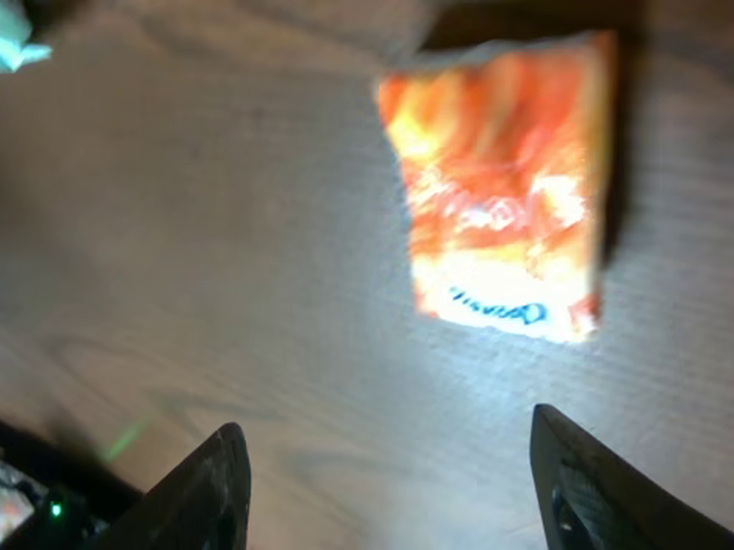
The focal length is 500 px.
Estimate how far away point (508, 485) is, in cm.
21.7
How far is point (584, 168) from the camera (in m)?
0.106
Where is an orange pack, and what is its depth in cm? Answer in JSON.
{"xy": [499, 122], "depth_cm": 10.9}
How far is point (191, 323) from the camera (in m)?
0.259
